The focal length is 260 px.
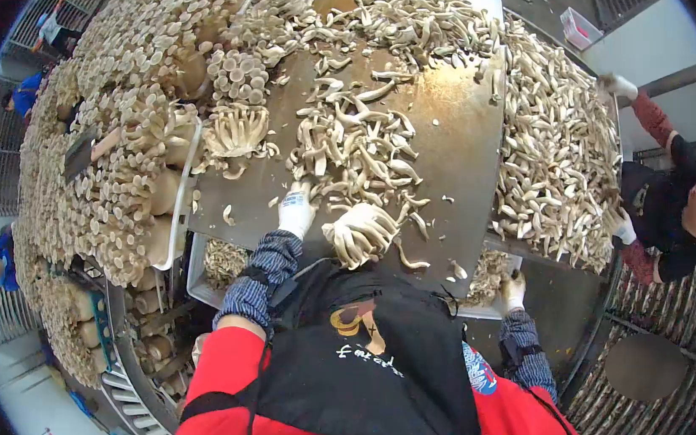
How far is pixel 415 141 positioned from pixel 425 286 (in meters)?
0.385

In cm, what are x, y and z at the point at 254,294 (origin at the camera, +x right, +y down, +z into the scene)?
(-15.9, 12.9, 40.4)

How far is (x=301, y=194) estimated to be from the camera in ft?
1.900

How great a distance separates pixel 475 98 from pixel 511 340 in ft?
2.088

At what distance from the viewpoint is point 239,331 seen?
32.0 cm

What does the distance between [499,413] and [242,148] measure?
0.682 m

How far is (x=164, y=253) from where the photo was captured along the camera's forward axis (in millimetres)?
627

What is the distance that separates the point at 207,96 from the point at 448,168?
71.1cm

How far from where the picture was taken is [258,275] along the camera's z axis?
439mm

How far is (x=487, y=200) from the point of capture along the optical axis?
643 mm

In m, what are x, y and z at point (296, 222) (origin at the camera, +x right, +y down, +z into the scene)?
(-0.116, 0.011, 0.572)

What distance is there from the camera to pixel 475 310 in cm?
135.2

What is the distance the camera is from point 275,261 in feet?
1.553

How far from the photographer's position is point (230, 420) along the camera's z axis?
161 mm

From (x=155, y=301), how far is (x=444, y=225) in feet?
5.103

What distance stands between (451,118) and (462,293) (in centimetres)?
48.5

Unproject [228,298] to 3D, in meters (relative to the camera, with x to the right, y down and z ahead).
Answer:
(-0.193, 0.129, 0.371)

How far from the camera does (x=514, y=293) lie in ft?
1.670
